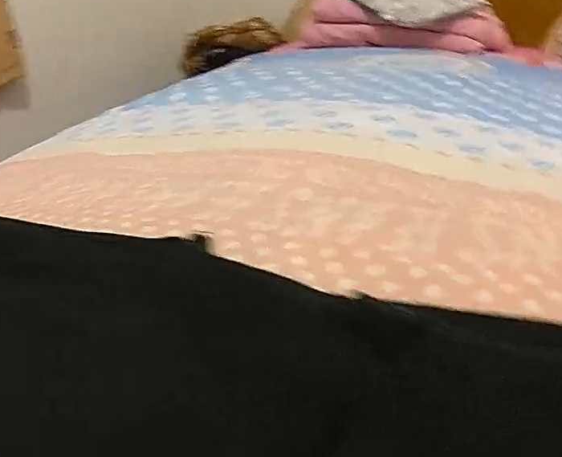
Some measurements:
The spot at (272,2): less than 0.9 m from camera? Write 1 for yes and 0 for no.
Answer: 0
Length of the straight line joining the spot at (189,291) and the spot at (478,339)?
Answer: roughly 0.129 m
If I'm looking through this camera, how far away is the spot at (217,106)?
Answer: roughly 0.718 m
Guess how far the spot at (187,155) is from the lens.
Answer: roughly 0.503 m
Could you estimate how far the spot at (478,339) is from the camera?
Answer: roughly 0.175 m
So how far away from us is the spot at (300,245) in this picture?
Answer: roughly 0.301 m
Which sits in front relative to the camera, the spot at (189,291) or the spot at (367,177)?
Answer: the spot at (189,291)
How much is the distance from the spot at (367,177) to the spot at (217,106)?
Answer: roughly 0.385 m
